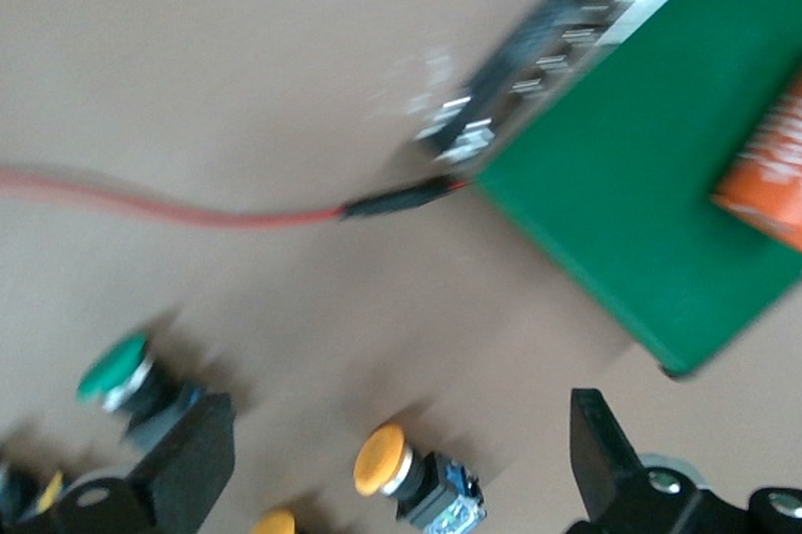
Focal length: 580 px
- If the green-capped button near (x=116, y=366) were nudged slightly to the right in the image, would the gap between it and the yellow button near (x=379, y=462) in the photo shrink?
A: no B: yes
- B
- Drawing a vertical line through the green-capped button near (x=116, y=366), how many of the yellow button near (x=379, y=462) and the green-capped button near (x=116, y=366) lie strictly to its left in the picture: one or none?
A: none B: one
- A
